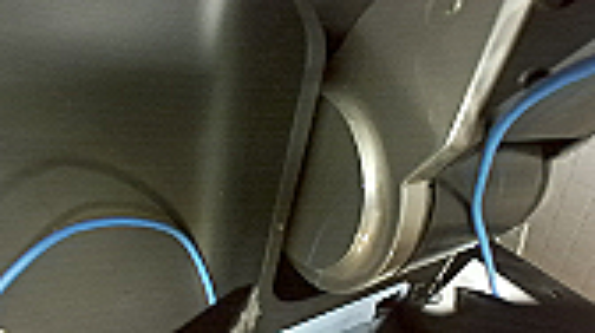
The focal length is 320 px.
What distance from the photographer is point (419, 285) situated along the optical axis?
0.375m

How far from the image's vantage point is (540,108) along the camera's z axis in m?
0.114

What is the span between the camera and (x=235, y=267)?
19.9 cm

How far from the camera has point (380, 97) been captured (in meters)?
0.135

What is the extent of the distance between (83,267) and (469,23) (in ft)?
0.659

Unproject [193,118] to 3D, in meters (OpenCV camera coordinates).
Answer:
(-0.052, -0.030, 0.165)

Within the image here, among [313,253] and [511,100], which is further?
[313,253]

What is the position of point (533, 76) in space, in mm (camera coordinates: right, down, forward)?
(82, -34, 107)

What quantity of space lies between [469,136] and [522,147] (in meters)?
0.095

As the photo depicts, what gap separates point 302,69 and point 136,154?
0.301 feet

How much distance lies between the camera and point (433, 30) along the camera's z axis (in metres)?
0.120

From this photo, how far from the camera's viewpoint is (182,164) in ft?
0.560

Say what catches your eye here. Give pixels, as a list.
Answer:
- blue cable (483, 168)

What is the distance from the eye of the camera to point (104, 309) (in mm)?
172

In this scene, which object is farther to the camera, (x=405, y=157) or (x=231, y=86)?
(x=231, y=86)

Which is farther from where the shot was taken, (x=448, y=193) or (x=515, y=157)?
(x=515, y=157)

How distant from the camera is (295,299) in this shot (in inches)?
8.81

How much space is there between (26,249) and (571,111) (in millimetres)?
247
